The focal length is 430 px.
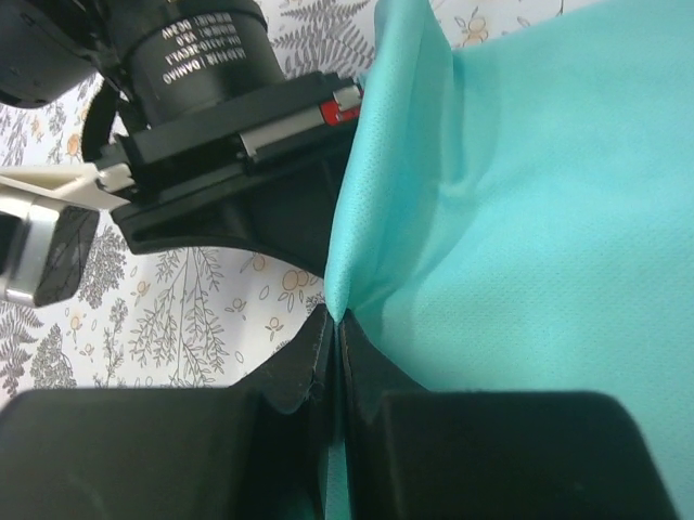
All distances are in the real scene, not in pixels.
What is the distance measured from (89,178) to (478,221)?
140mm

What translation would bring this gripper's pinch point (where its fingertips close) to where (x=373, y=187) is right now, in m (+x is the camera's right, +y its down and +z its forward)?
(0.014, -0.045, 0.002)

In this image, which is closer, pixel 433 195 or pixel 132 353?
pixel 433 195

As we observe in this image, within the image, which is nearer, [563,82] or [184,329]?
[563,82]

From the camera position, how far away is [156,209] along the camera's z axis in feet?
0.476

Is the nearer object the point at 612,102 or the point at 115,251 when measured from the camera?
the point at 612,102

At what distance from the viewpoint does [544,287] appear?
14.9 centimetres

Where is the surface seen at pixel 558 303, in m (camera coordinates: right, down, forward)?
(0.076, 0.014, 0.146)

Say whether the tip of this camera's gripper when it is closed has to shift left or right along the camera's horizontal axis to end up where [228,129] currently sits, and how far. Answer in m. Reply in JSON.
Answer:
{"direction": "left", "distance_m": 0.034}

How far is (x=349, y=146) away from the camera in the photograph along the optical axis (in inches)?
6.22

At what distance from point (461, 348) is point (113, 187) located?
12.9cm

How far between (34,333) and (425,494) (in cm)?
38.8

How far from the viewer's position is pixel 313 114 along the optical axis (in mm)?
146

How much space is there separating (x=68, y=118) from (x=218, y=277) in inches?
9.08

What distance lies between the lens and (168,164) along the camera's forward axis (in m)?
0.138

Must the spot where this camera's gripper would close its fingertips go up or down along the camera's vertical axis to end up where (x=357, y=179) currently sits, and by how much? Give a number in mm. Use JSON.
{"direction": "up", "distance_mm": 48}

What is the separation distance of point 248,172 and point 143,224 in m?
0.040

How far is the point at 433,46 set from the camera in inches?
6.90

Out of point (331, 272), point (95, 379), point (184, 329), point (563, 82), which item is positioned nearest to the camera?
point (331, 272)

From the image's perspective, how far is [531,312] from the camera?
0.149m

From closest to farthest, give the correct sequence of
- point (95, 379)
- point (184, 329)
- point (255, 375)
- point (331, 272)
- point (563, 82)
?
1. point (255, 375)
2. point (331, 272)
3. point (563, 82)
4. point (184, 329)
5. point (95, 379)

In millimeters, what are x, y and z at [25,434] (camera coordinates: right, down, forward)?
(-24, 13, 32)

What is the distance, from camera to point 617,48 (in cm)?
16.4

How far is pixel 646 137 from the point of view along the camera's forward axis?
0.151 m

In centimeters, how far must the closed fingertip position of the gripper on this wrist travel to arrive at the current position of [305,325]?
2.9

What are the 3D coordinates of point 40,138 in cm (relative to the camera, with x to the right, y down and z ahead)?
(-26.4, -11.2, 37.2)

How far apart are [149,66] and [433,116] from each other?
0.110 m
